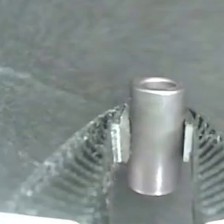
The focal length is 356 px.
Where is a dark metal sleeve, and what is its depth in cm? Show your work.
Pixel: (157, 114)
Opposite edges: (156, 195), (158, 77)
Size in the image = √((158 - 156)² + (195 - 77)²) = 118 px
True size ≈ 4.1 cm
Distance from the camera = focal length × true size / size in the image = 356 × 4.1 / 118 = 12.4 cm
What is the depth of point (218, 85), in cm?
16.3
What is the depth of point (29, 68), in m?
0.167
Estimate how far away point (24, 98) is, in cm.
17.0
